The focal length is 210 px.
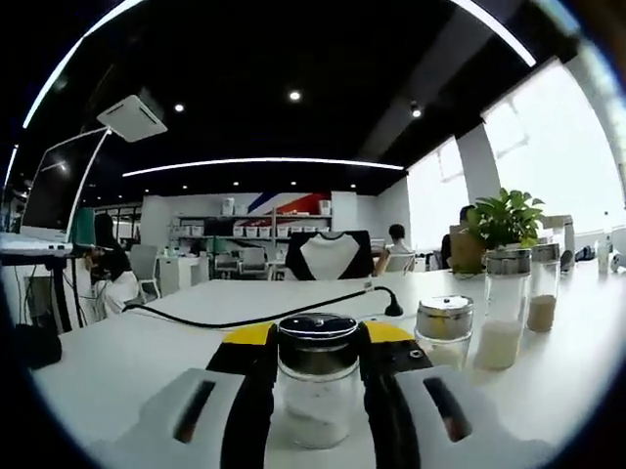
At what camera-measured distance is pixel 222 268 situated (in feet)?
12.53

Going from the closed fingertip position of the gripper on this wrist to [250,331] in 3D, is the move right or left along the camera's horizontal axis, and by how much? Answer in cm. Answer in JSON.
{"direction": "left", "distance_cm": 3.2}

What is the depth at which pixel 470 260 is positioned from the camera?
761 millimetres

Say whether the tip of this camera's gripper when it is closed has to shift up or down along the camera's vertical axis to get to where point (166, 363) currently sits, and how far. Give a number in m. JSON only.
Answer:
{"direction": "down", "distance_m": 0.091}

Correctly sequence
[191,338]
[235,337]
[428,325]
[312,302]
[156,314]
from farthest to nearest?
[312,302] > [156,314] > [191,338] > [428,325] > [235,337]

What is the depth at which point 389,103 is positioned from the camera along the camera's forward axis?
235.4cm

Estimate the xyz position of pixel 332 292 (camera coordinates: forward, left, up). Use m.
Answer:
(0.635, -0.038, -0.187)

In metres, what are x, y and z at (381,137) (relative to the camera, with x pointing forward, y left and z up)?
(3.252, -1.100, 1.713)

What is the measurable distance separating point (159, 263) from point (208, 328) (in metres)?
3.00

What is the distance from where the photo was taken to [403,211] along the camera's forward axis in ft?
13.92

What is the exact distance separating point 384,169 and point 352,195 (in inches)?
44.95

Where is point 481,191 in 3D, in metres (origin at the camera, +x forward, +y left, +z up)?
(2.062, -2.142, 0.553)

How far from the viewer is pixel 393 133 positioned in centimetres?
308.9

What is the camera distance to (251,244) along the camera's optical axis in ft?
15.72

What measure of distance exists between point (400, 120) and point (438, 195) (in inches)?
56.32

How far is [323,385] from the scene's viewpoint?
8.5 cm

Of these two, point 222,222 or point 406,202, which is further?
point 406,202

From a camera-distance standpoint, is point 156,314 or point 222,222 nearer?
point 156,314

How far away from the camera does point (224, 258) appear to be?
4.14 meters

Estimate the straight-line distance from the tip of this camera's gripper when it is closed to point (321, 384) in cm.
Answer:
4.8

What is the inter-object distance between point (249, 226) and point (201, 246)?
1.35m

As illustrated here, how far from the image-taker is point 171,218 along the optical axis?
14.093ft

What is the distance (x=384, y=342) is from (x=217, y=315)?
0.37m

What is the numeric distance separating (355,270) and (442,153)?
10.160ft

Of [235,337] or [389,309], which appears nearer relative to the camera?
[235,337]

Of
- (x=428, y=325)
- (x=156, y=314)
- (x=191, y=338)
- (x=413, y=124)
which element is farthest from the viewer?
(x=413, y=124)

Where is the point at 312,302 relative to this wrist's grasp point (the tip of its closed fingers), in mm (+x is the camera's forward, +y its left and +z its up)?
(380, 16, -125)
